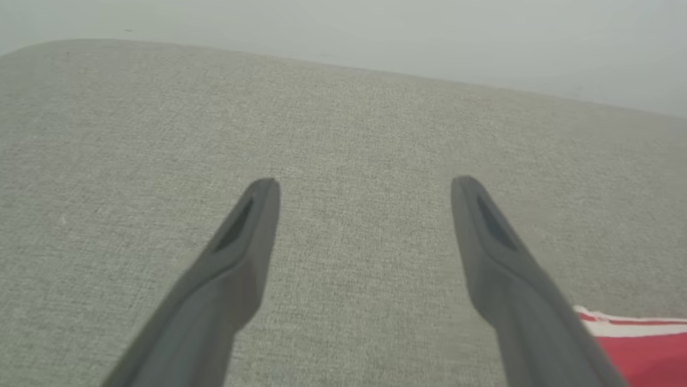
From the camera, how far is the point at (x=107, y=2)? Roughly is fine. It's 0.58 m away.
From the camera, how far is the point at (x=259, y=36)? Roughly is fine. It's 0.59 m away.
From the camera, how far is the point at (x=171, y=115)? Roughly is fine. It's 0.32 m away.
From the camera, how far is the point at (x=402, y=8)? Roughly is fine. It's 0.54 m away.
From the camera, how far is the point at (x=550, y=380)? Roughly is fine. It's 0.06 m away.
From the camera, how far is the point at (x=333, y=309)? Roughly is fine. It's 0.21 m away.
